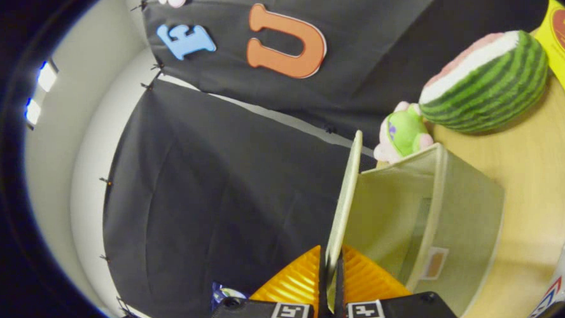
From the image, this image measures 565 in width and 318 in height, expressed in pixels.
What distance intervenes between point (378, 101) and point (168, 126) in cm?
105.7

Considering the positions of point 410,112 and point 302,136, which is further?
point 302,136

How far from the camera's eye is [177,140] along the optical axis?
0.990 m

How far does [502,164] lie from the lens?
0.597ft

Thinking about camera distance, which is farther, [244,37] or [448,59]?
[244,37]

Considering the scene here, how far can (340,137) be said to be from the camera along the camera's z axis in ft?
3.250

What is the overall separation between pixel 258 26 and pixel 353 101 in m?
0.489

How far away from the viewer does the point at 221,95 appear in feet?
3.585

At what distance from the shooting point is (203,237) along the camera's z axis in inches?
32.44

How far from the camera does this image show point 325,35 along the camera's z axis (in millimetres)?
499

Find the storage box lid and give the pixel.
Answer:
[343, 202]

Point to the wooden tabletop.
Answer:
[537, 158]

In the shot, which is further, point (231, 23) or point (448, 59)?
point (231, 23)

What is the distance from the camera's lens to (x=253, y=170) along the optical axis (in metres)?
0.926

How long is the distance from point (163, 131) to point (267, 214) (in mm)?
776

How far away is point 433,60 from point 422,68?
0.160 feet

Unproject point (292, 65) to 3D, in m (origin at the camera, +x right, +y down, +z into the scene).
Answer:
(0.020, -0.399, 0.690)

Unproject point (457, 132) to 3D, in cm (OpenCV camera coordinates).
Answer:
(38.3, -7.1, 33.1)

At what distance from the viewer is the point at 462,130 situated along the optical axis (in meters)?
0.262
